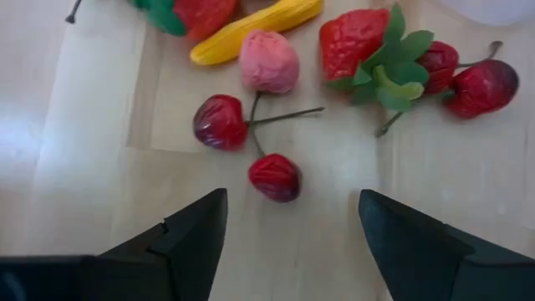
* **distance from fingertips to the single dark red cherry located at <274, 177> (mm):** 13
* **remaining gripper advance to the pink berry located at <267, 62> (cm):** 1.9
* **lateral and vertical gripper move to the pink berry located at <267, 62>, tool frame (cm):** left by 1.1, up by 5.3
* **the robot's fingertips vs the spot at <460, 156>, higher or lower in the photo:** lower
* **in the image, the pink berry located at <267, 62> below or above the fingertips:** above
